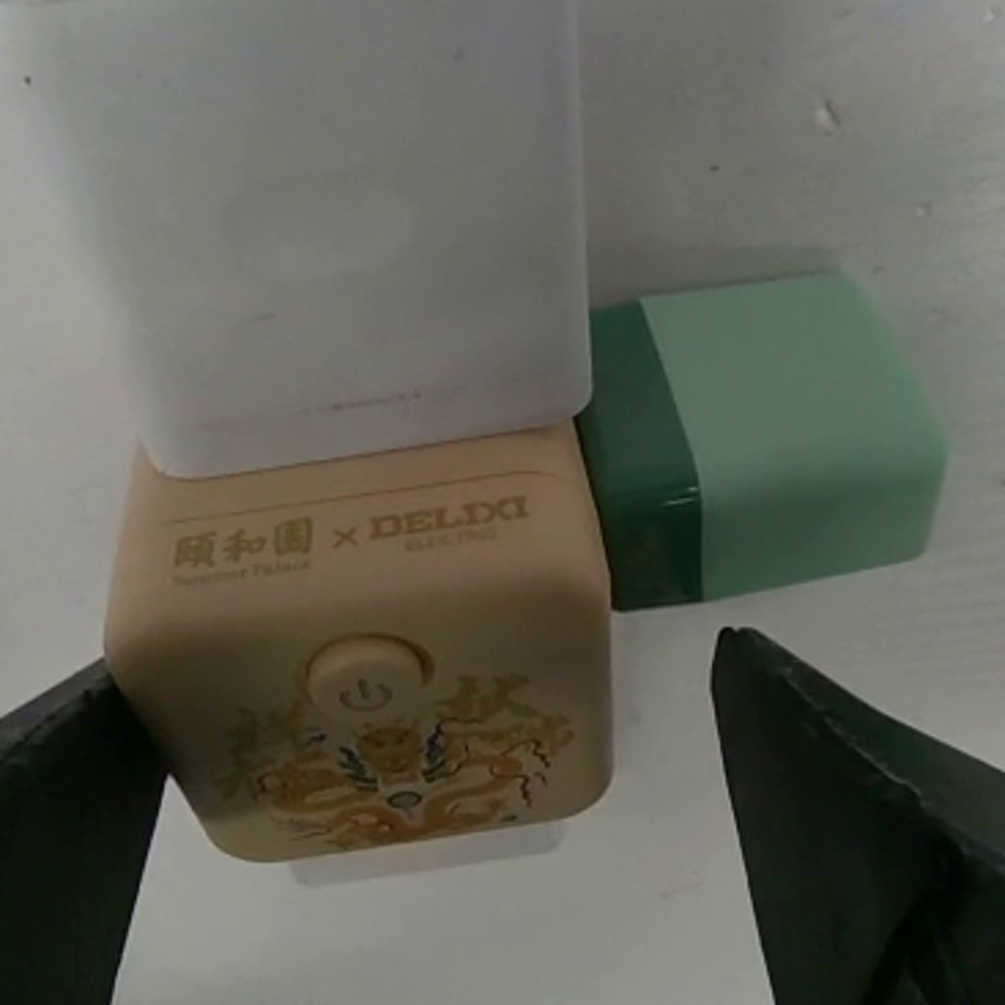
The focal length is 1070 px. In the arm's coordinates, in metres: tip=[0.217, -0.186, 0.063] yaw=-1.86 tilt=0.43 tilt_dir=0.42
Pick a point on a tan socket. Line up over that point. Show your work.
Tan socket: at (360, 650)
Going straight down, the gripper lands at: (448, 645)
Error right in the image ≈ -0.001 m
Error up in the image ≈ 0.020 m
Image right, in the arm's axes = (cos(yaw), sin(yaw)) = (cos(-1.86), sin(-1.86)) = (-0.285, -0.958)
Image up, in the arm's axes = (-sin(yaw), cos(yaw)) = (0.958, -0.285)
Move = error right × image right + error up × image up = -0.001 × (-0.285, -0.958) + 0.020 × (0.958, -0.285) = (0.019, -0.005) m
Goal = tip + move = (0.217, -0.186) + (0.019, -0.005) = (0.236, -0.191) m
Distance to move = √(0.019² + (-0.005)²) = 0.01965 m
Lined up before the move (within 0.02 m)? 0.01965 < 0.02, so yes
